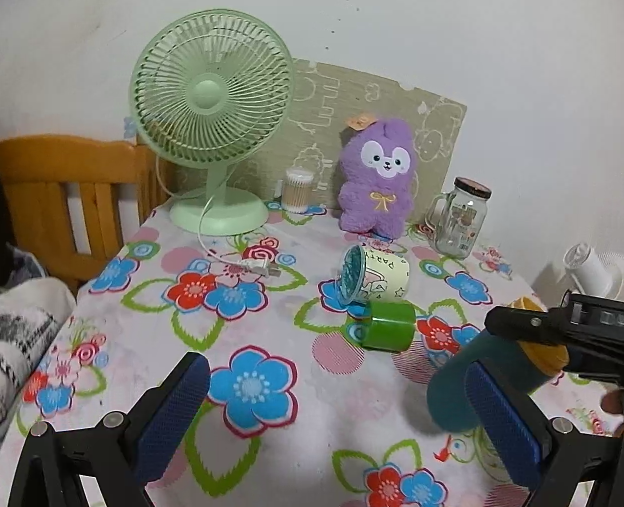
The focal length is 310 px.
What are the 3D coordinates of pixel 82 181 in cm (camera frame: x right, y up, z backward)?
(-50.7, 16.2, -52.3)

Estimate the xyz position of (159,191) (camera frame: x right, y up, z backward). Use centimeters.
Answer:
(-30.4, 12.5, -54.8)

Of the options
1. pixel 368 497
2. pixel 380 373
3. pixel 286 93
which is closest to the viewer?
pixel 368 497

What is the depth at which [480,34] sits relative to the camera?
1.446ft

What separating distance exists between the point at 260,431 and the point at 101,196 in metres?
0.598

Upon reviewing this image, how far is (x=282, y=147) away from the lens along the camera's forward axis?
569 mm

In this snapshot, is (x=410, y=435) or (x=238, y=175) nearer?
(x=410, y=435)

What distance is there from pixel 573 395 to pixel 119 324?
0.555 m

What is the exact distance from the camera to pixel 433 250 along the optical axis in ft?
1.790

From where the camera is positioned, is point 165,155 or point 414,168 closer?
point 165,155

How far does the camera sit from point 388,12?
17.00 inches

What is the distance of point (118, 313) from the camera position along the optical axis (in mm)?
284

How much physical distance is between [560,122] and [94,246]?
3.884 ft

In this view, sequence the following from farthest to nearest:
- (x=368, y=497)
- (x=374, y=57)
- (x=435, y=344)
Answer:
(x=374, y=57) > (x=435, y=344) > (x=368, y=497)

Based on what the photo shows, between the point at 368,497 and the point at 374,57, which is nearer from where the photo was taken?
the point at 368,497

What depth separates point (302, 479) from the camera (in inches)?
7.09

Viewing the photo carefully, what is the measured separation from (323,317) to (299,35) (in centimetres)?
48.5

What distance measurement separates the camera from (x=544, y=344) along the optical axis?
0.127m

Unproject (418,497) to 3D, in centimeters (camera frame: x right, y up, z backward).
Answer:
(7.8, -18.6, -17.0)

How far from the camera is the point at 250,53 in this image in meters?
0.310

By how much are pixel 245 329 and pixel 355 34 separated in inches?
20.72

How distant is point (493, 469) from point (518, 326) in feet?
0.533

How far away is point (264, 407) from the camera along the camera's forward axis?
23.2cm
